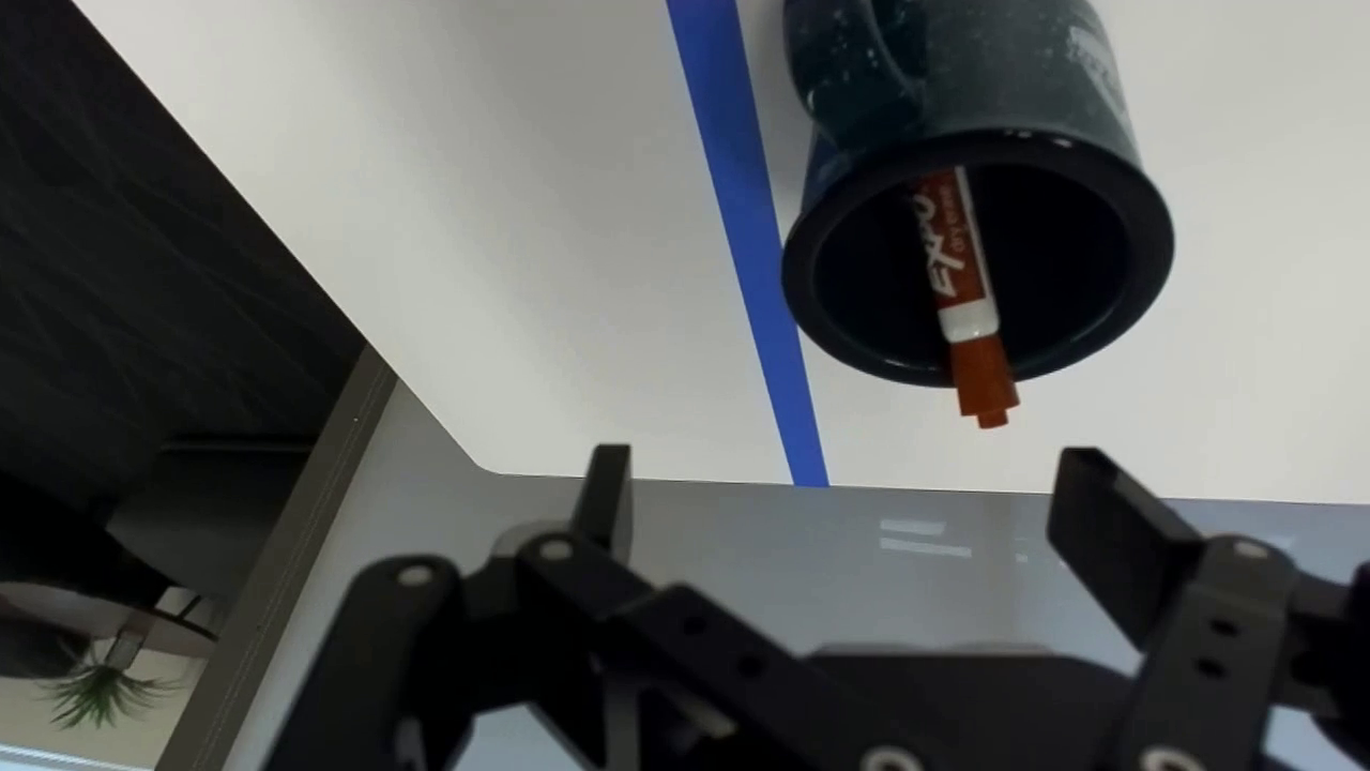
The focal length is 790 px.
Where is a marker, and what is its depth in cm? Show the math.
Location: (944, 207)
Opposite edges: (937, 306), (992, 293)
Apparent span = sqrt((992 - 937)^2 + (306 - 293)^2) = 57 px
Real span: about 1.6 cm
Distance = focal length * real span / apparent span = 790 * 1.6 / 57 = 22.2 cm
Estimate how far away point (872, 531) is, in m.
1.178
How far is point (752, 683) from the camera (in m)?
0.082
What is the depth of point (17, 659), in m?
2.266
